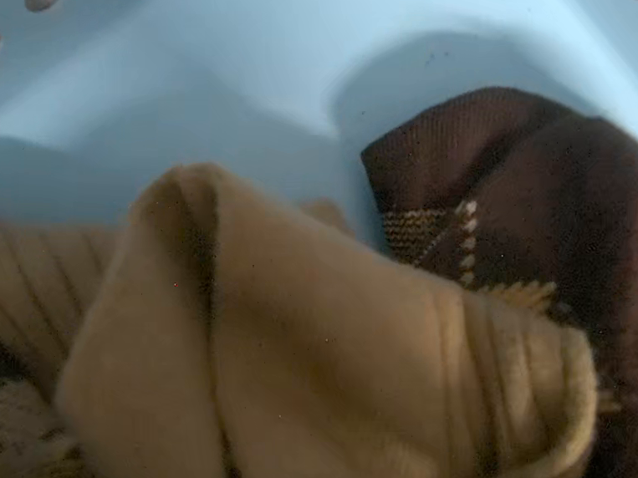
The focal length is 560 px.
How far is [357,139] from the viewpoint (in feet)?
0.442

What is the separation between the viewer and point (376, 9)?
137 millimetres

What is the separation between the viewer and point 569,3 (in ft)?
0.457

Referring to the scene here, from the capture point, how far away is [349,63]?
0.136m

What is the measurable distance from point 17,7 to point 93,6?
1.6 centimetres

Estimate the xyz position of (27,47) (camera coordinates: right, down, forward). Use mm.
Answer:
(-60, -37, 120)

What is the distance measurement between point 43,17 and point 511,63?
0.107 metres

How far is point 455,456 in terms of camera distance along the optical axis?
8.1 cm

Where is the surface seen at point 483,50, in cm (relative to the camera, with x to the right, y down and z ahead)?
(4.2, -4.5, 13.9)

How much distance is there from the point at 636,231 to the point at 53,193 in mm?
119

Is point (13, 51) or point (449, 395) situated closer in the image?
point (449, 395)

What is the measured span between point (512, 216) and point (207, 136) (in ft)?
0.233

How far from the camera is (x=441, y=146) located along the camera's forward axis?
0.387 ft

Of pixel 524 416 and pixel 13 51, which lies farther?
pixel 13 51

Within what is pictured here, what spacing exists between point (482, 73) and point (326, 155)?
4.4 centimetres

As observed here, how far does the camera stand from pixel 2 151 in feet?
0.425

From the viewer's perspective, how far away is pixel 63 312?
104mm

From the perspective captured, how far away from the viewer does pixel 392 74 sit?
0.137 meters

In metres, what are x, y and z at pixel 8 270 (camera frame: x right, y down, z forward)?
(-0.055, 0.005, 0.105)

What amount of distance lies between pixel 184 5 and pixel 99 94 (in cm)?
2.8
